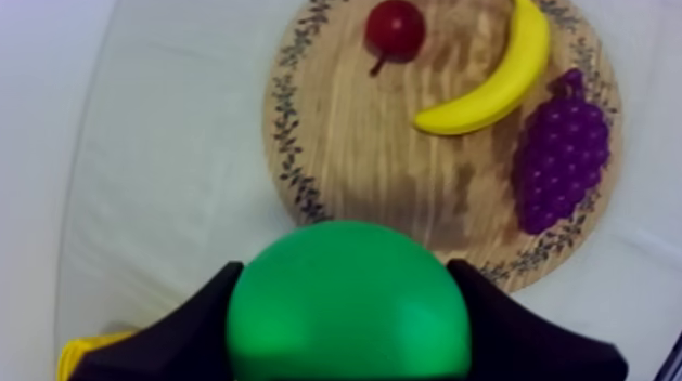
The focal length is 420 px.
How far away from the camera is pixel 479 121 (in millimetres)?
322

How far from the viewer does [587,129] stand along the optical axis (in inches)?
11.17

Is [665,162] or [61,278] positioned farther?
[61,278]

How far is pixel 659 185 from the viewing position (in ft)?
1.045

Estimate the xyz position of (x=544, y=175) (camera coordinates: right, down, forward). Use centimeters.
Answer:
(16.3, -1.2, 30.7)

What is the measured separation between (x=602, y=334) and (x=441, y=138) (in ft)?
0.850

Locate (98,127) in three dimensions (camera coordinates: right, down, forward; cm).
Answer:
(-29.4, -7.8, 44.3)

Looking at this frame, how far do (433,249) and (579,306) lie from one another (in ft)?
0.528

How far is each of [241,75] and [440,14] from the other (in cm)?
20.1

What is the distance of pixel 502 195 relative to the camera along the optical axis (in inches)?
14.06

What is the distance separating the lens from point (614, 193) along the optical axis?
1.088 feet

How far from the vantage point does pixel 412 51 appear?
33.7 centimetres

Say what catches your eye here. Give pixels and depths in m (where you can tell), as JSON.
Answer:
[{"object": "board", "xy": [344, 120], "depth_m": 0.379}, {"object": "pear", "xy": [349, 311]}]

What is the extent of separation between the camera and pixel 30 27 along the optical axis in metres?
0.332

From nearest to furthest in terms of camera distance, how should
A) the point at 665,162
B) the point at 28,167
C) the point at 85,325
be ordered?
1. the point at 665,162
2. the point at 28,167
3. the point at 85,325

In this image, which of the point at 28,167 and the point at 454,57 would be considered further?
the point at 28,167

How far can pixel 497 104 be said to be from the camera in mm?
315

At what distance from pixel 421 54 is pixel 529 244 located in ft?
0.646
